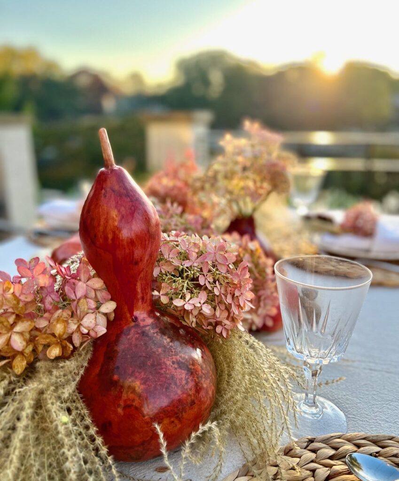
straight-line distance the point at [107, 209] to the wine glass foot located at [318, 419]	11.1 inches.
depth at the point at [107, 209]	21.7 inches.
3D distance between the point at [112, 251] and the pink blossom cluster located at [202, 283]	3.5 inches.
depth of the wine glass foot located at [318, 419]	24.7 inches.
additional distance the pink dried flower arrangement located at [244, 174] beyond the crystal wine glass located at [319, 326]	10.5 inches.
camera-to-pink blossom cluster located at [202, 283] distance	23.4 inches.
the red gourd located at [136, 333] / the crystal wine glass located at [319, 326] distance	6.6 inches.
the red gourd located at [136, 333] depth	22.3 inches.
